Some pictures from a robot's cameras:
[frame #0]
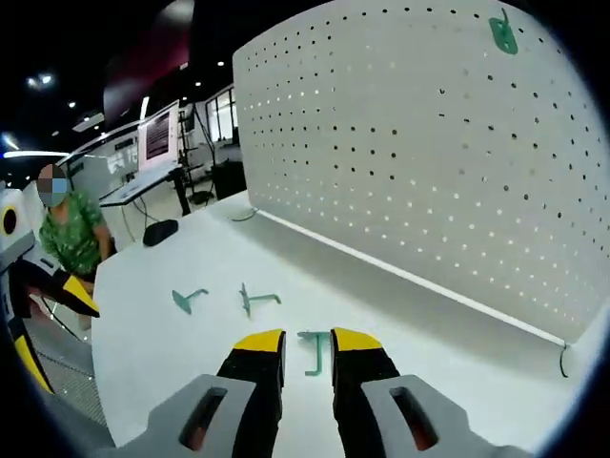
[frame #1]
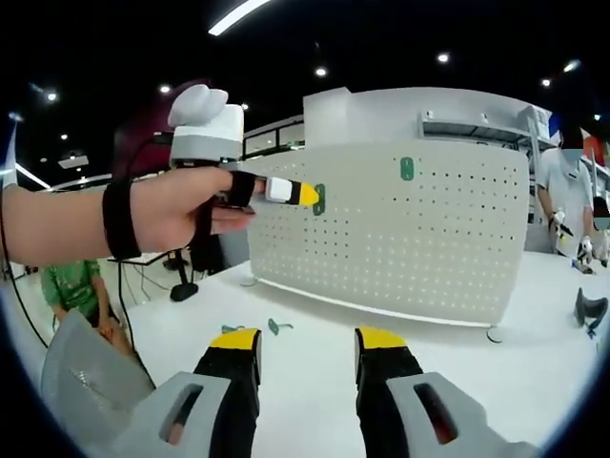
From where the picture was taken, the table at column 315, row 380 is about 252 mm away.
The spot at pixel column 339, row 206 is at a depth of 422 mm.
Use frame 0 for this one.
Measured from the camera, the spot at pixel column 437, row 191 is 173 mm away.
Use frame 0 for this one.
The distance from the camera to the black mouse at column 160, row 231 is 367 mm.
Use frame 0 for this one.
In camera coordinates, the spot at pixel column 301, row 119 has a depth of 249 mm.
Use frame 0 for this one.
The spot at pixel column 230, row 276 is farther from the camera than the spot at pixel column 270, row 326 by 71 mm.
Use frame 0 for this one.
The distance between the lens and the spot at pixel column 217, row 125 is 4755 mm.
